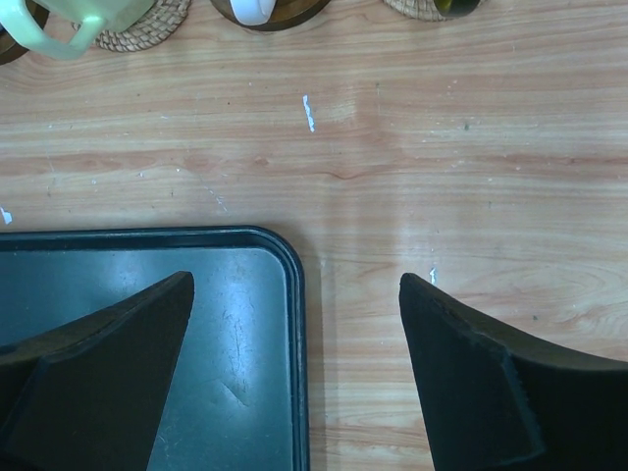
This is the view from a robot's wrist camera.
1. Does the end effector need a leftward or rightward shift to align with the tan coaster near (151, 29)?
Left
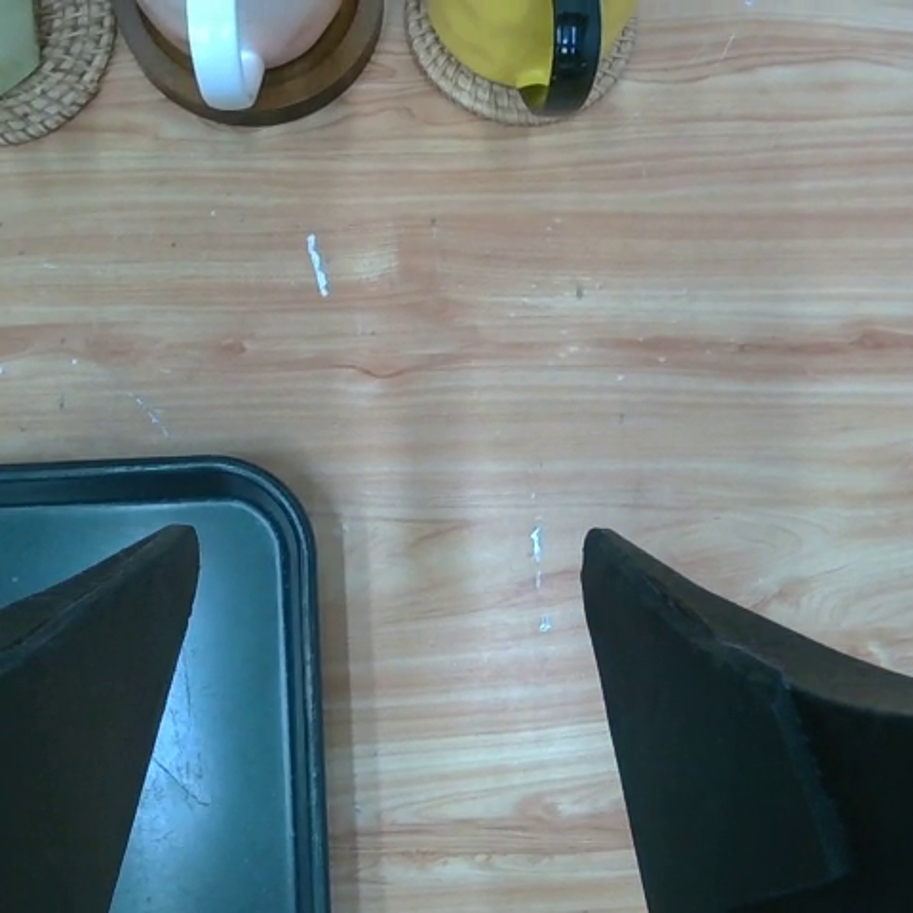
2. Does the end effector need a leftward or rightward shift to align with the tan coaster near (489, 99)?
Right
